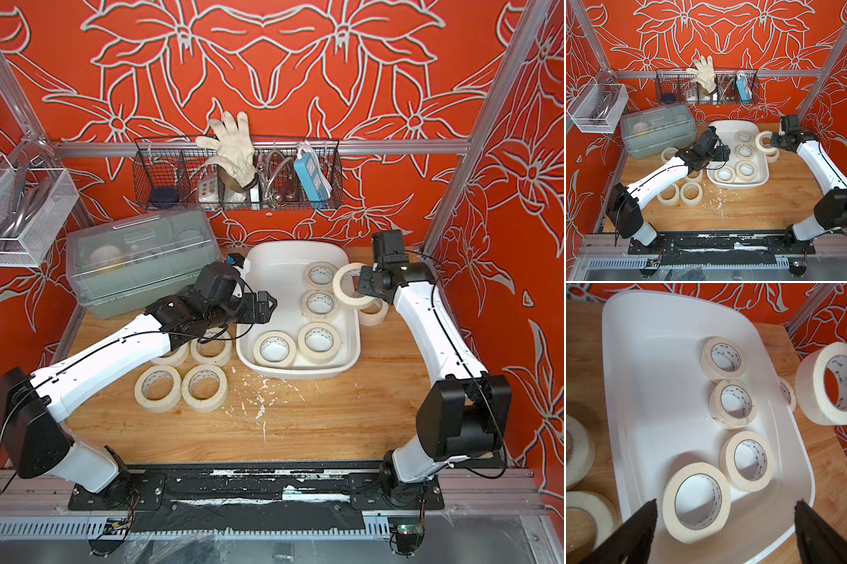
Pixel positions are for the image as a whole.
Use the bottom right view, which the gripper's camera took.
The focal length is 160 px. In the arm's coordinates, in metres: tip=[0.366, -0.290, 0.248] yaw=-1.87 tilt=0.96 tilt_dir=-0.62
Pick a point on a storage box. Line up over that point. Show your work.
Storage box: pixel (654, 392)
Going straight down, the gripper lands at: (676, 501)
Offset right in the image ~ -0.063 m
Offset up in the image ~ 0.194 m
Image right, in the arm's axes = (cos(yaw), sin(yaw)) = (cos(-1.87), sin(-1.87)) = (-0.295, -0.956)
Image up, in the arm's axes = (-sin(yaw), cos(yaw)) = (0.956, -0.295)
Move = offset right * image right + offset up * image up = -0.063 * (-0.295, -0.956) + 0.194 * (0.956, -0.295) = (0.204, 0.003) m
Goal = tip + move = (0.366, -0.290) + (0.204, 0.003) = (0.570, -0.287) m
Length of the move = sqrt(0.204**2 + 0.003**2) = 0.204 m
Lined up already (within 0.02 m)? 0.204 >= 0.02, so no
